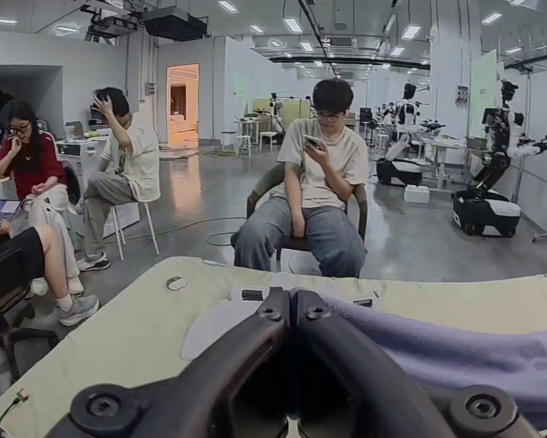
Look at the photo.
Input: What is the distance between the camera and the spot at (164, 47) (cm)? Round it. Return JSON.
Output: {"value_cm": 617}
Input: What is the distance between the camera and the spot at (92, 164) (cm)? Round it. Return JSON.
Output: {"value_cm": 183}
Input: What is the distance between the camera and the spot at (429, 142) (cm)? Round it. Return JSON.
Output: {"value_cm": 322}
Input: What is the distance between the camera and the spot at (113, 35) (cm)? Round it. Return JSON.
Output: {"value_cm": 543}
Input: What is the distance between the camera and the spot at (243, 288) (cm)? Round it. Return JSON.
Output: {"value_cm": 89}
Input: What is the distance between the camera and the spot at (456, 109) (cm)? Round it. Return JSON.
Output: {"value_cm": 447}
